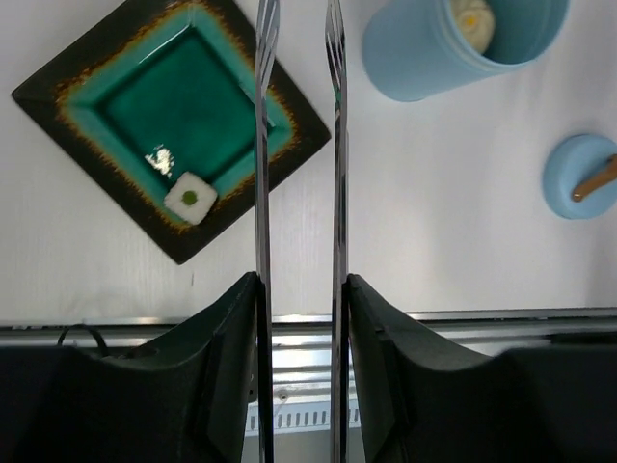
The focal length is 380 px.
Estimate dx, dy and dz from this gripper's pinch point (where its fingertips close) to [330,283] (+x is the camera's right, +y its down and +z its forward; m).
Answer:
(0.025, 0.037, 0.289)

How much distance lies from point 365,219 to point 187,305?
0.220 meters

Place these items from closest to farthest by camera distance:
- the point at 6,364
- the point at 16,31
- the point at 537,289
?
1. the point at 6,364
2. the point at 16,31
3. the point at 537,289

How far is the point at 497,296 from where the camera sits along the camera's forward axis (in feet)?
1.613

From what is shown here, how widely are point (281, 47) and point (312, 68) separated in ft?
0.124

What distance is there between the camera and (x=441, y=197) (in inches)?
17.65

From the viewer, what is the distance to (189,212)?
35.4cm

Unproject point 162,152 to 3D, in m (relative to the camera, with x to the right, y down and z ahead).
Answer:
(-0.143, -0.080, 0.363)

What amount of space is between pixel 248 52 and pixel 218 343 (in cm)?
33.8

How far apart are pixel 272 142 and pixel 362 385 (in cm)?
30.4

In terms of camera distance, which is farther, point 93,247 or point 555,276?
point 555,276

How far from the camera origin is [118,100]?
1.138ft

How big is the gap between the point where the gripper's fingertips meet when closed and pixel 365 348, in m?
0.046

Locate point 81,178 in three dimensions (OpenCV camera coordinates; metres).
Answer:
(-0.222, -0.055, 0.362)

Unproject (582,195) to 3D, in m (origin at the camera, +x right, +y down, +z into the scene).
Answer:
(0.337, -0.049, 0.458)

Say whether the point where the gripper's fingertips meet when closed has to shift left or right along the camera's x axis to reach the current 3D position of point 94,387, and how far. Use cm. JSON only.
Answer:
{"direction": "left", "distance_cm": 2.2}

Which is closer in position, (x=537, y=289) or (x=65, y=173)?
(x=65, y=173)

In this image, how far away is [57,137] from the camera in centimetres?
33.2

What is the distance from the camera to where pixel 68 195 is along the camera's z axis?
363mm

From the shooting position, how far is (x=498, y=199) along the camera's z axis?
0.466 meters

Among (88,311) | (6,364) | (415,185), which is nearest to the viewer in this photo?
(6,364)

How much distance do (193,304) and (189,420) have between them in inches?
14.24

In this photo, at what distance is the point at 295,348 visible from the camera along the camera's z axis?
443mm

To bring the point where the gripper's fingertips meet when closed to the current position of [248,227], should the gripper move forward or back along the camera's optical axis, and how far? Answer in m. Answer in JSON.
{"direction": "forward", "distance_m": 0.256}

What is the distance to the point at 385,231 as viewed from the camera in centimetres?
44.1

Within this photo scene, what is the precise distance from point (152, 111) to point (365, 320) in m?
0.329

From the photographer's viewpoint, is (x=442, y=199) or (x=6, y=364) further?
(x=442, y=199)
